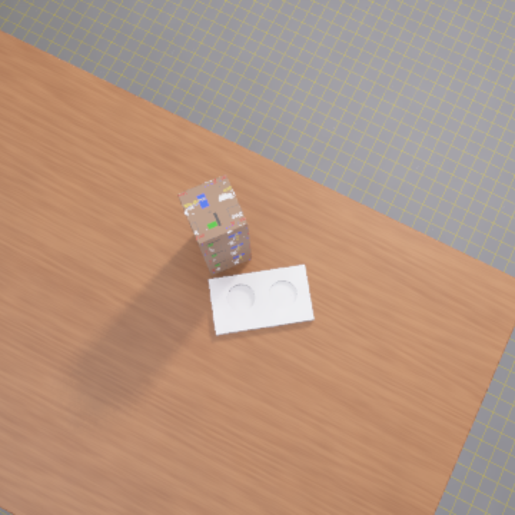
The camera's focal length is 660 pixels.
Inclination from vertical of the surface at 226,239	1 degree
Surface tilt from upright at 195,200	90 degrees
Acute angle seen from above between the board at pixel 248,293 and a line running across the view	9 degrees
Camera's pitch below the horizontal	77 degrees
